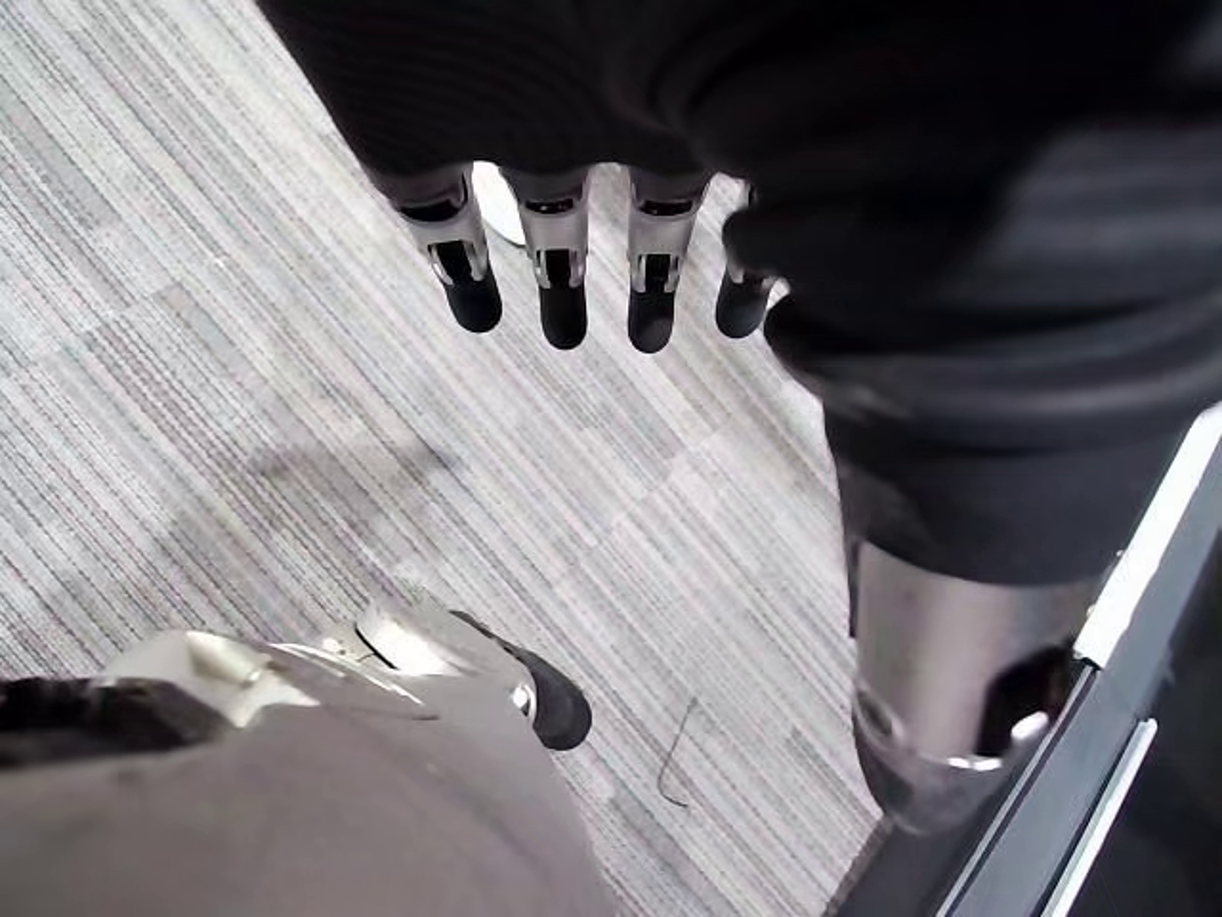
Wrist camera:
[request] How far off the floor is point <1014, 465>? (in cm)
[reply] 56.2 cm
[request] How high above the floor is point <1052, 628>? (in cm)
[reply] 55.0 cm
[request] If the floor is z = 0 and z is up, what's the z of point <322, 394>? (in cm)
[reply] 0.0 cm
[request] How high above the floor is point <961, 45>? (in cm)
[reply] 58.0 cm
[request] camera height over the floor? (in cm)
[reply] 60.4 cm
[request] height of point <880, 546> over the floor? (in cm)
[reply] 54.3 cm
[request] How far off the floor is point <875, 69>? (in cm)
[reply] 57.5 cm
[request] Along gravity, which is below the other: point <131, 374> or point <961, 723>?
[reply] Point <131, 374>
